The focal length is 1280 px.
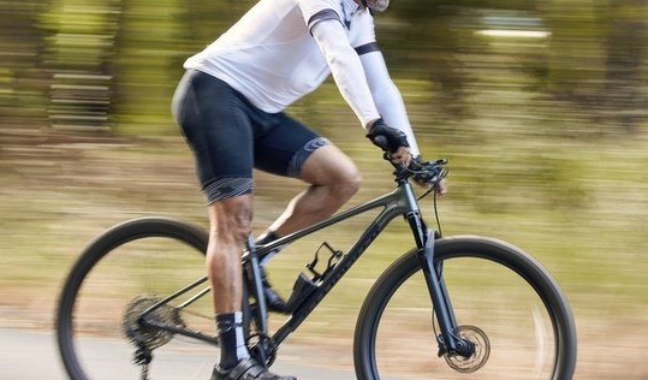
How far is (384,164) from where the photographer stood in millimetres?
8136

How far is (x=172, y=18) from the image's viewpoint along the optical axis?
344 inches

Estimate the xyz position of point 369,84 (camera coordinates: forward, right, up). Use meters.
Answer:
(4.65, 0.17, 0.38)

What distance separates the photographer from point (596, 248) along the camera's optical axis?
7.05 metres

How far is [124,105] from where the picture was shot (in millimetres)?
8985

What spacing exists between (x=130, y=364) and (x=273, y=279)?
2.61 feet

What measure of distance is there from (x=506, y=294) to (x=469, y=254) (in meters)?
0.18

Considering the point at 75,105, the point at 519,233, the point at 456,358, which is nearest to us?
the point at 456,358

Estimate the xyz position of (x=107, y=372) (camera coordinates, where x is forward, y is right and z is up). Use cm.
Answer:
(496, -84, -71)

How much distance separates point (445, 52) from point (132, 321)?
4026mm

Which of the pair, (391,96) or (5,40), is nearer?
(391,96)

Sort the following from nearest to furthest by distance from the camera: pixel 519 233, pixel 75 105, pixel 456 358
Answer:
pixel 456 358
pixel 519 233
pixel 75 105

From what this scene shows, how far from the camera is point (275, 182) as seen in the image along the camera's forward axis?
8357 millimetres

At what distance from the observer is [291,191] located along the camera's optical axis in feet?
27.2

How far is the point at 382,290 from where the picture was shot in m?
4.44

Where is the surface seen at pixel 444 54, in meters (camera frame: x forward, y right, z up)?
(8.36, 0.79, 0.88)

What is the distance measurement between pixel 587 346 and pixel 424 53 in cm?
299

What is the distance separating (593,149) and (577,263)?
1.13m

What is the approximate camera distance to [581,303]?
6417mm

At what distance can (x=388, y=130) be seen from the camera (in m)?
4.32

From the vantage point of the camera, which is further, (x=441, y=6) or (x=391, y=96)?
(x=441, y=6)

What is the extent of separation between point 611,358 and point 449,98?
9.28 feet

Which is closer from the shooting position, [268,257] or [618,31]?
[268,257]
